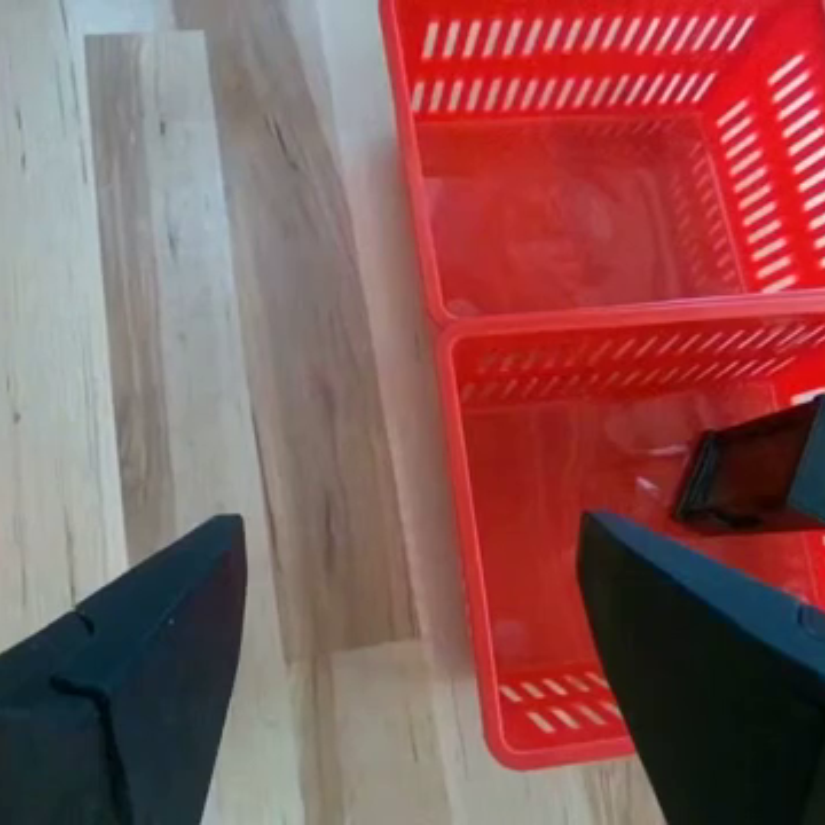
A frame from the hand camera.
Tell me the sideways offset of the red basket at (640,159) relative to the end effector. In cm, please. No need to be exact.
Right: 10 centimetres.
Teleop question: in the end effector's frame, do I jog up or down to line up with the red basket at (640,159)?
Up.
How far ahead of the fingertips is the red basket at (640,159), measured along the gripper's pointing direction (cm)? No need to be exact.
21 centimetres.
